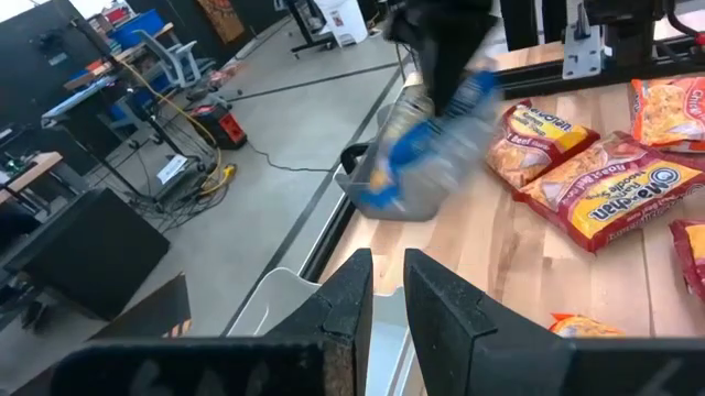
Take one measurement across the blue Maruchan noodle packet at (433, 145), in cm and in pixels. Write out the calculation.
Real size ≈ 5.9 cm
Edge pixels: (417, 123), (458, 181)
Size in the image = sqrt((458 - 417)^2 + (181 - 123)^2) = 71 px
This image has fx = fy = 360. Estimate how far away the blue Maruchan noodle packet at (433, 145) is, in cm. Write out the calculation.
Depth = focal length * real size / size in the image = 360 * 5.9 / 71 = 29.9 cm
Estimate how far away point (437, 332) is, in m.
0.074
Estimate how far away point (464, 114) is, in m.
0.276
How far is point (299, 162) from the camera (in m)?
2.603
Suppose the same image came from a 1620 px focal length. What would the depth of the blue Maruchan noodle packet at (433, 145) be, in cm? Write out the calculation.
Depth = focal length * real size / size in the image = 1620 * 5.9 / 71 = 134.6 cm
